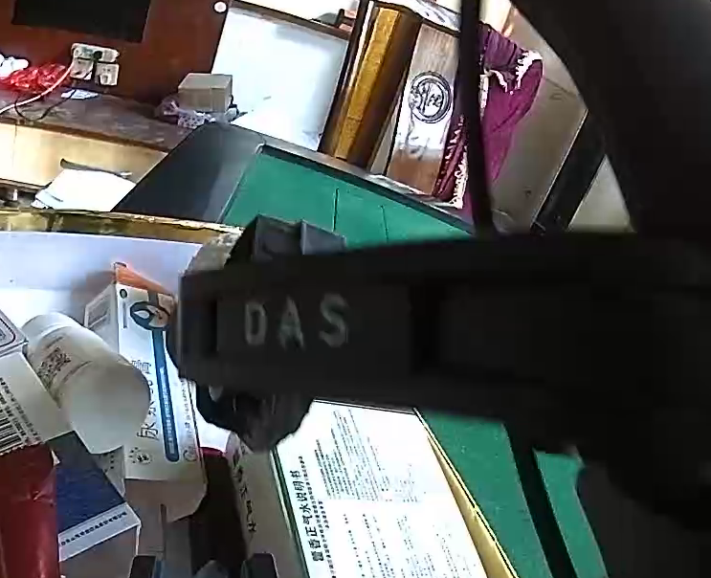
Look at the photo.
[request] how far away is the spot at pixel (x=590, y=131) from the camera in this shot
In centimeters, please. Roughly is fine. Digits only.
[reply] 184
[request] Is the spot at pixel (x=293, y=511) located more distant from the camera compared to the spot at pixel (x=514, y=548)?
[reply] no
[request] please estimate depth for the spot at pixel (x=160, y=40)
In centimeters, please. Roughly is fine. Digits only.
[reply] 192
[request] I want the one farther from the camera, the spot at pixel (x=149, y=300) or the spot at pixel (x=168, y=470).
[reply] spot at pixel (x=149, y=300)
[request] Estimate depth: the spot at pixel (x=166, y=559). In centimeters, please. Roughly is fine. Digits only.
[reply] 16
